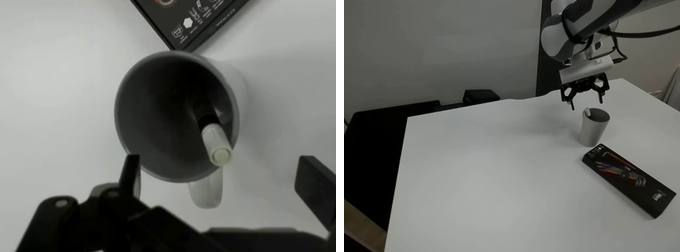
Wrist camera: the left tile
(1) Camera-to-marker at pixel (216, 141) range (centimeters)? Roughly is fine.
Solution: 17 centimeters
(2) Less than 10 centimeters from the camera: is that where the spot at pixel (90, 56) is? True or false?
Solution: False
(3) how much behind the spot at pixel (245, 224) is the spot at pixel (97, 160)
Use centimeters. Roughly is fine.
Solution: 5 centimeters
(4) Now find how far the spot at pixel (97, 160) is from the marker at pixel (216, 141). Use centimeters. Roughly is fine.
Solution: 24 centimeters
(5) Depth-wise, the spot at pixel (278, 235) or the spot at pixel (273, 46): which comes first?
Solution: The spot at pixel (278, 235)
(6) Compute the depth of the spot at pixel (52, 238) in camera coordinates. Use centimeters. Roughly is fine.
Solution: 9 centimeters
